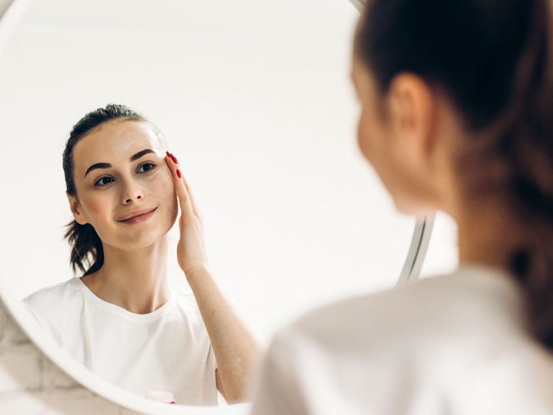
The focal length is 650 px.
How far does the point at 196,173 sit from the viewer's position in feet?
3.34

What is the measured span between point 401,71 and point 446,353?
175 millimetres

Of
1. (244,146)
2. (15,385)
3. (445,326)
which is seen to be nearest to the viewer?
(445,326)

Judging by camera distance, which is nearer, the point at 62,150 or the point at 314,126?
the point at 62,150

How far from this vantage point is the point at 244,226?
1067 millimetres

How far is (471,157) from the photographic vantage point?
39 centimetres

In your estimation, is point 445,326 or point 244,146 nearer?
point 445,326

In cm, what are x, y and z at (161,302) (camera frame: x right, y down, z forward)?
(-17, 14, 98)

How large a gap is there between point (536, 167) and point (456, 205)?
0.06m

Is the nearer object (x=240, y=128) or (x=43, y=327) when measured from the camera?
(x=43, y=327)

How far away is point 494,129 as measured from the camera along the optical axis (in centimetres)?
37

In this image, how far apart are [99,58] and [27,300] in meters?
0.36

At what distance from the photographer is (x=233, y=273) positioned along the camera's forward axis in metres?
1.05

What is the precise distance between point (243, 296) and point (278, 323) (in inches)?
3.0

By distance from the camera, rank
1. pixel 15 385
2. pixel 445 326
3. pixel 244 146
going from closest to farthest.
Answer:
pixel 445 326 < pixel 15 385 < pixel 244 146

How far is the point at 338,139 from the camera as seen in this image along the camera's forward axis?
3.83ft

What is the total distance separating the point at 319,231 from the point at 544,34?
2.60 feet

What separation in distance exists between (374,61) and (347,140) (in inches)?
29.3

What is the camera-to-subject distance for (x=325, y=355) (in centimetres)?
35

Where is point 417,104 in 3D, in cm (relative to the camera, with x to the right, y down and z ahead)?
(9, -6, 40)

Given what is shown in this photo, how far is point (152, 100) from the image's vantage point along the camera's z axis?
0.99m

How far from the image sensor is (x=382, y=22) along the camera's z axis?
1.41ft

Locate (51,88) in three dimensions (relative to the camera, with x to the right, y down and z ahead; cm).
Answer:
(-32, -17, 93)
